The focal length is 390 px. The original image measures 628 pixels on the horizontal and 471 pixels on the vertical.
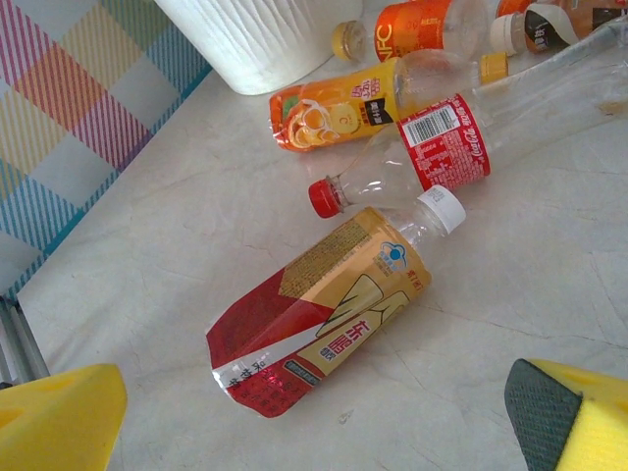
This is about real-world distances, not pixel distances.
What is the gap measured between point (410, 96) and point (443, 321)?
0.570ft

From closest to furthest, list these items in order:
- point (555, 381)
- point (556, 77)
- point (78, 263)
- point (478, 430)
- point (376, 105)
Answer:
1. point (555, 381)
2. point (478, 430)
3. point (556, 77)
4. point (376, 105)
5. point (78, 263)

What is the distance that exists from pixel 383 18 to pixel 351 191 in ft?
0.63

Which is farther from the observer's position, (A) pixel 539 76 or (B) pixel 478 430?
(A) pixel 539 76

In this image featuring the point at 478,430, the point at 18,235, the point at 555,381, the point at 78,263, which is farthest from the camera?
the point at 18,235

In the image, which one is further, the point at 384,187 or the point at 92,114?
the point at 92,114

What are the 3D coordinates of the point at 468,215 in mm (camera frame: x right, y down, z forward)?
(114, -15, 276)

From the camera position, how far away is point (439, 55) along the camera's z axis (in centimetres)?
30.3

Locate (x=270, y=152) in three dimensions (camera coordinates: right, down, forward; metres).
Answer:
(-0.044, -0.095, 0.433)

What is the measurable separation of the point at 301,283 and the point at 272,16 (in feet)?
1.09

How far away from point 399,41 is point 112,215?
1.404 feet

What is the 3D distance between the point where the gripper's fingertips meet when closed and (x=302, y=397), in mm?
185

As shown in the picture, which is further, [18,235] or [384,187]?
[18,235]

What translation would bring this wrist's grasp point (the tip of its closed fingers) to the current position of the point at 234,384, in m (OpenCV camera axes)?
(-0.045, 0.050, 0.128)

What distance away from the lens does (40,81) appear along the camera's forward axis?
0.54 meters

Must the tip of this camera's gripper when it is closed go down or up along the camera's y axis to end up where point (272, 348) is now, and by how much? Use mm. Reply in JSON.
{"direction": "down", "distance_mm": 29}

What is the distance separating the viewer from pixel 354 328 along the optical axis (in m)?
0.23

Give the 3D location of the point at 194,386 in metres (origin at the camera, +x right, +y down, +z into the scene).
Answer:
(-0.093, 0.121, 0.311)

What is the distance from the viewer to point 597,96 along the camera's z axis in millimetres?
239

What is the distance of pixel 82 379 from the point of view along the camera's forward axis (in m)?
0.08

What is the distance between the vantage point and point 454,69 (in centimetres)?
29.5

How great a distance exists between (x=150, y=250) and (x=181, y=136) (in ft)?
0.66

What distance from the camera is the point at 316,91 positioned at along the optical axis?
0.34 m

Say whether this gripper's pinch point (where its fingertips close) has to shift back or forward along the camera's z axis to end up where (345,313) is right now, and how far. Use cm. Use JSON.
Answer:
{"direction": "forward", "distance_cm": 12.9}

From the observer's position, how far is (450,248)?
0.27 meters

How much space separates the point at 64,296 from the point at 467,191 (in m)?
0.48

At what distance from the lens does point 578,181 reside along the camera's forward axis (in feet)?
0.83
